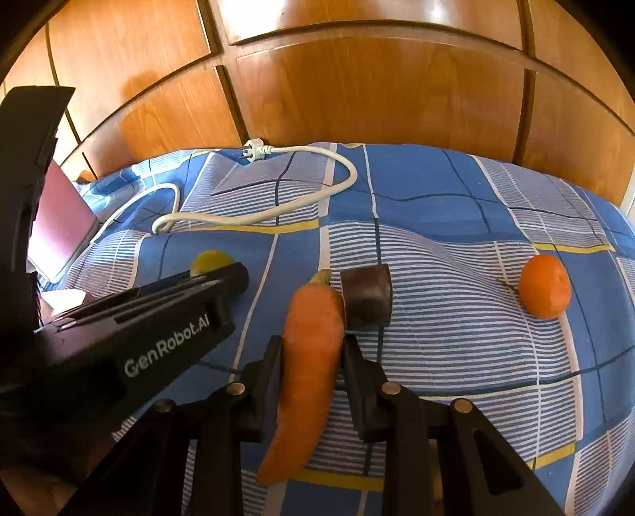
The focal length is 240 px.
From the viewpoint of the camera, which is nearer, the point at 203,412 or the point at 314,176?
the point at 203,412

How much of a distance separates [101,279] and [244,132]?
259mm

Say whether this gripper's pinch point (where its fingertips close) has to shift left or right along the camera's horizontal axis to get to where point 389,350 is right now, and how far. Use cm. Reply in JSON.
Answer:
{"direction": "right", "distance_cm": 3.9}

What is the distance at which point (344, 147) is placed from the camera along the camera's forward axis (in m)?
0.25

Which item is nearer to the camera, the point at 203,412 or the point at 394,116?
the point at 203,412

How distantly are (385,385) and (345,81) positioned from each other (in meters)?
0.30

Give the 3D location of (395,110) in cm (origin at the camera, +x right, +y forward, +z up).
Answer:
(9.9, 23.1, 19.9)

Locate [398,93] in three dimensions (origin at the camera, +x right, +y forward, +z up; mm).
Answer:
(101, 213, 214)

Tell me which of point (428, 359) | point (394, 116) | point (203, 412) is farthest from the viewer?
point (394, 116)

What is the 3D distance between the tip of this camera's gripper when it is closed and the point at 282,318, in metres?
0.02

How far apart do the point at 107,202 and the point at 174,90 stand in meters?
0.26

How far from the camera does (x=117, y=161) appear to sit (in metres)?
0.31

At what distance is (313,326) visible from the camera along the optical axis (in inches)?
4.20

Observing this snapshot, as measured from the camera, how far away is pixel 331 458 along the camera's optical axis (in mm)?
88

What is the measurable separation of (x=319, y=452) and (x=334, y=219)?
0.490 ft

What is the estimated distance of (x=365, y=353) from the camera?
0.12 meters

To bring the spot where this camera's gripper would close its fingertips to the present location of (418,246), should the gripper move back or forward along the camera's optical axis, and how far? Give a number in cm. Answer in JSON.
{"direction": "forward", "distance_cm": 2.3}

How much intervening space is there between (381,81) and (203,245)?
0.26 m

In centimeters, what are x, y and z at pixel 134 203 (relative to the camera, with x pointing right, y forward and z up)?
(-26.7, 28.4, 11.2)

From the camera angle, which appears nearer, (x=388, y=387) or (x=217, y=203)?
(x=388, y=387)

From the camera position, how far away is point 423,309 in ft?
0.41

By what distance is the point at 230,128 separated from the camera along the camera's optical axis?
0.906ft

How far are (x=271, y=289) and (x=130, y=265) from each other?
149 millimetres

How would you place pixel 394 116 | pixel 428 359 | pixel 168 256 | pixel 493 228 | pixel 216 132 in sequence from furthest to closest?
pixel 216 132 > pixel 394 116 > pixel 168 256 > pixel 493 228 > pixel 428 359

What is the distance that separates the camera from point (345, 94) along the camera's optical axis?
0.23 metres

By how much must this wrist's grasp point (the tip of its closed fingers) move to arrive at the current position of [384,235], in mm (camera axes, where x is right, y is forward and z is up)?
(49, 31, 65)

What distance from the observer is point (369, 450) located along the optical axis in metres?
0.09
